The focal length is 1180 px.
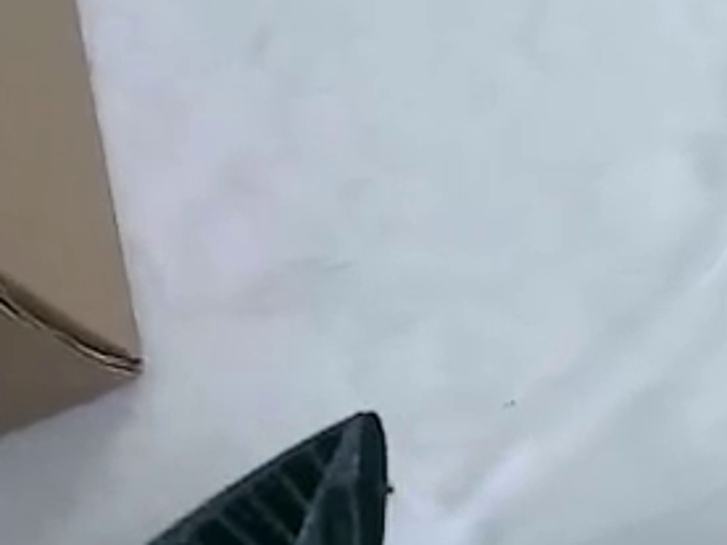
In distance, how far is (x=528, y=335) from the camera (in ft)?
0.694

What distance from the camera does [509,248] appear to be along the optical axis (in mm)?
220

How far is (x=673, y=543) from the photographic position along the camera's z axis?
0.189 m

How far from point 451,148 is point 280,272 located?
0.042 metres

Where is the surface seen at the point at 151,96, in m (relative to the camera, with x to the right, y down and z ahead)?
(-0.046, -0.039, 0.264)

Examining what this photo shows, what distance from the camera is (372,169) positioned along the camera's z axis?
9.35 inches

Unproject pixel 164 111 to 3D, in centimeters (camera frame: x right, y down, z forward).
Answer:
(-4.3, -3.5, 26.1)

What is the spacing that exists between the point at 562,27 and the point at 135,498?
0.124 metres

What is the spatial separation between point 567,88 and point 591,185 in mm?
22

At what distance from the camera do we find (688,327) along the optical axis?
202mm

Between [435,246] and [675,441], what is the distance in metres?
0.059

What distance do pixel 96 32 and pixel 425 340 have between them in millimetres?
115

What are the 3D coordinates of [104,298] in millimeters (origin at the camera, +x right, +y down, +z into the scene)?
(-49, 5, 229)

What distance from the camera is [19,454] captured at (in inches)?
9.35

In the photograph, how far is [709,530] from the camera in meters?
0.187

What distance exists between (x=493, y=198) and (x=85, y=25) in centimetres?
11.2

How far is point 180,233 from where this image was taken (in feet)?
0.808

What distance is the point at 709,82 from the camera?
0.220 meters
